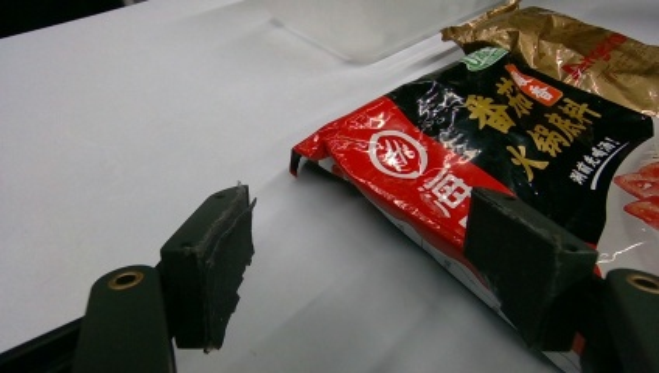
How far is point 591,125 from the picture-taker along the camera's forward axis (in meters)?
0.16

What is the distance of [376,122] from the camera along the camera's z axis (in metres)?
0.15

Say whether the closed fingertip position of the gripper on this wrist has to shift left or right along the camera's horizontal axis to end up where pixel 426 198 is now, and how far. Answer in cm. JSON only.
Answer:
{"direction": "right", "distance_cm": 2.8}

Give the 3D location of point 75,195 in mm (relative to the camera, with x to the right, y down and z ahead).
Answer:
(-127, 4, 167)

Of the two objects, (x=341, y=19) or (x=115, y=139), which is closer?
(x=115, y=139)

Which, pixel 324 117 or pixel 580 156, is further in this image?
pixel 324 117

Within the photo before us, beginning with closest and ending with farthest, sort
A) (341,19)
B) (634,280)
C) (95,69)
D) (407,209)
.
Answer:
(634,280) < (407,209) < (341,19) < (95,69)

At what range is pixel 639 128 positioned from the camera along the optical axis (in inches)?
6.29

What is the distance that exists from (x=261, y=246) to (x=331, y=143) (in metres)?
0.05

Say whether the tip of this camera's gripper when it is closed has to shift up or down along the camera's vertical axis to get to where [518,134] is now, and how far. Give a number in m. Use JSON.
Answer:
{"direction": "up", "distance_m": 0.031}

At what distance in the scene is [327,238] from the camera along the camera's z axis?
148 mm

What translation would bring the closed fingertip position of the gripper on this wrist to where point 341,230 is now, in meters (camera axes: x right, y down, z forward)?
(-0.004, 0.012, 0.037)

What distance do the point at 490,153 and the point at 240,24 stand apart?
0.25 metres

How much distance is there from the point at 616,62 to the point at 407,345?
20.0cm

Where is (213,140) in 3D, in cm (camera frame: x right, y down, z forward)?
(-6.7, -2.7, 19.4)

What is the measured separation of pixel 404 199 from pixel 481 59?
0.11 m

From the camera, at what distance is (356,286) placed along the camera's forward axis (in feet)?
0.43

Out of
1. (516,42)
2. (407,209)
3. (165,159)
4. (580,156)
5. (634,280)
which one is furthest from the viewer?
(516,42)

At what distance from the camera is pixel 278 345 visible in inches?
4.66

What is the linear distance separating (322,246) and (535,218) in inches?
3.43

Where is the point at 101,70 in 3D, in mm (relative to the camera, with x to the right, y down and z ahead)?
(-170, -87, 250)

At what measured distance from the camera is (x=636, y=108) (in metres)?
0.17

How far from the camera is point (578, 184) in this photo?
0.14 meters

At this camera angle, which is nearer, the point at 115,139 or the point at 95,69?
the point at 115,139

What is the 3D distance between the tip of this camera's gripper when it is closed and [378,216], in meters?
0.04

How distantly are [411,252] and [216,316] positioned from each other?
0.302 ft

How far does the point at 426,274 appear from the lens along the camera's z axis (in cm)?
13.6
